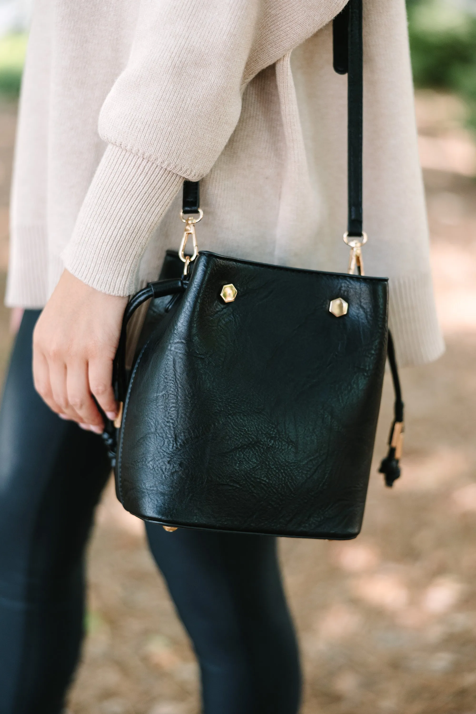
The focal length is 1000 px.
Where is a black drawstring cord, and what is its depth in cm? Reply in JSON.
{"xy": [397, 425], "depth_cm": 97.8}
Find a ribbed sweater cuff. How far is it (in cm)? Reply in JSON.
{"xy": [119, 220], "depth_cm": 80.7}
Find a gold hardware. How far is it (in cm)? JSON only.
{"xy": [185, 238], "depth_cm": 82.8}
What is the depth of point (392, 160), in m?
0.916
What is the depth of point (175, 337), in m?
0.800
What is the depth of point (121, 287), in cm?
82.3
